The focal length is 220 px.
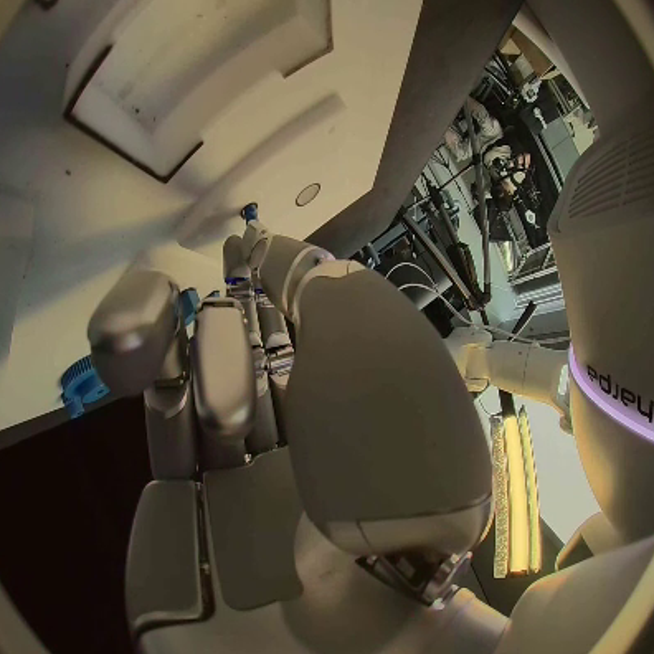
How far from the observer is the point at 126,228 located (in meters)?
0.073

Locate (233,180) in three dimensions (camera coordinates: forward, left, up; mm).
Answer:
(98, 48, 61)

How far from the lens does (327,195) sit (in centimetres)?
19.4

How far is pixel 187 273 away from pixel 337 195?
0.154 meters

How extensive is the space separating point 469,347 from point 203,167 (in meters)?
0.571

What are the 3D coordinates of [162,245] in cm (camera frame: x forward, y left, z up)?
(10.2, 9.4, 3.7)

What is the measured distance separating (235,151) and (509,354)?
575 mm

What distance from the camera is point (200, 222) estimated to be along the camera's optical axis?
10.6 cm

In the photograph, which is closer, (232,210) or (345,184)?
(232,210)

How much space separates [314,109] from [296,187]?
53 millimetres

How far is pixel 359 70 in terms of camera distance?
0.083 metres

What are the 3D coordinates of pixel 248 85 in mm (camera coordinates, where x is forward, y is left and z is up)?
(48, 23, 59)

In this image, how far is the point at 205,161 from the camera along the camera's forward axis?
0.079 m

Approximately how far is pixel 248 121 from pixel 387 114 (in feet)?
0.374

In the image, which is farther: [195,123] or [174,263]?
[174,263]

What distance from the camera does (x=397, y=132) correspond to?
17.0 centimetres

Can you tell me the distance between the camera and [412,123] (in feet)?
0.552

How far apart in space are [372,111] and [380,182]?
5.94 inches

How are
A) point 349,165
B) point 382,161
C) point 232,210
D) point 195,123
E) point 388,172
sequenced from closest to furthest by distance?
point 195,123 < point 232,210 < point 349,165 < point 382,161 < point 388,172

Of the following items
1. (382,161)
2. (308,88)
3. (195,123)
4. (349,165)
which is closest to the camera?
(195,123)

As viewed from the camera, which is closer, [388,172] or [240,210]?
[240,210]

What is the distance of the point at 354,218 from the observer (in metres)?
0.338

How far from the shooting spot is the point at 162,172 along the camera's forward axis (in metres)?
0.051
